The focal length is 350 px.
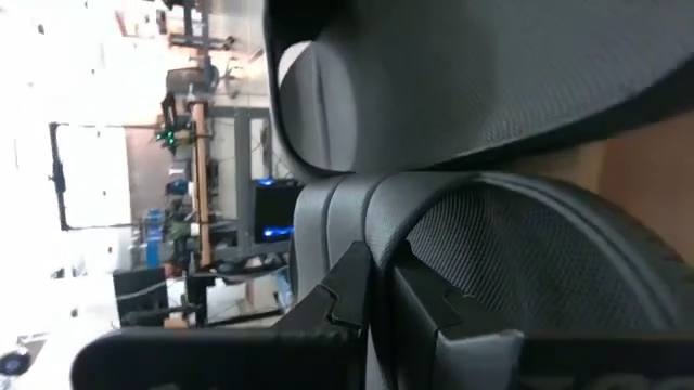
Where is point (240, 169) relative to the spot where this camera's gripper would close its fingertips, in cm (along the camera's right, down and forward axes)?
(-87.8, -24.5, 268.1)

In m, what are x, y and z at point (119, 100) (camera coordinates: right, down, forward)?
(-2.379, -1.015, 3.604)

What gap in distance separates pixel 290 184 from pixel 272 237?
1.461 ft

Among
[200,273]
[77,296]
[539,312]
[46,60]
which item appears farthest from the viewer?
[77,296]

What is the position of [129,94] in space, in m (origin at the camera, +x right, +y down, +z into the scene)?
(-2.293, -1.078, 3.629)

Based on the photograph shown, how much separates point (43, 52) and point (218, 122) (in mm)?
2161

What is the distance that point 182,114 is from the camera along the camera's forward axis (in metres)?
2.871

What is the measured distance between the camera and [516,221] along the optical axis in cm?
10.9

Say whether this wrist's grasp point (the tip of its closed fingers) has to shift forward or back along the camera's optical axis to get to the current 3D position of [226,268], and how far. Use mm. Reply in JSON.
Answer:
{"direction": "forward", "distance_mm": 2994}

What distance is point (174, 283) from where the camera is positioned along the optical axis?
114.16 inches

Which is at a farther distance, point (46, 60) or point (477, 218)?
point (46, 60)

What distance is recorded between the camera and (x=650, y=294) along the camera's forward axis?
8.3 cm

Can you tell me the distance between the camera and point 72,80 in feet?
11.339

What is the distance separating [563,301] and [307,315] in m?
0.079

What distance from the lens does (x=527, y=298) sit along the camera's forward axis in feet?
0.347

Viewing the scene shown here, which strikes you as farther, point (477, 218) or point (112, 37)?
point (112, 37)

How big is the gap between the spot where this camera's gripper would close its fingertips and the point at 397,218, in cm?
2.0

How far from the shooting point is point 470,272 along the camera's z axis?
0.380ft

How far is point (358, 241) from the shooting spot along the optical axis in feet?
0.349

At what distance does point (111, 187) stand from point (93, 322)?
1806 millimetres

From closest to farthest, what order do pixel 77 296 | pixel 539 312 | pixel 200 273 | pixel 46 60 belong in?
pixel 539 312 → pixel 200 273 → pixel 46 60 → pixel 77 296

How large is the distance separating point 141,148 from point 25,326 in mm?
2344

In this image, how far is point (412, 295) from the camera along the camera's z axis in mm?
70

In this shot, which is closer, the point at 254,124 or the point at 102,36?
the point at 254,124

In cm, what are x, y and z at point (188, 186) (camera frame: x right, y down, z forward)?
(-131.0, -9.0, 284.3)

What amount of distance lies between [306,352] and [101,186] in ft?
13.467

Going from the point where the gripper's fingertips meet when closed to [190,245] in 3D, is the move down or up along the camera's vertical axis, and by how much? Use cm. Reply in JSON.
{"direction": "down", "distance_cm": 37.5}
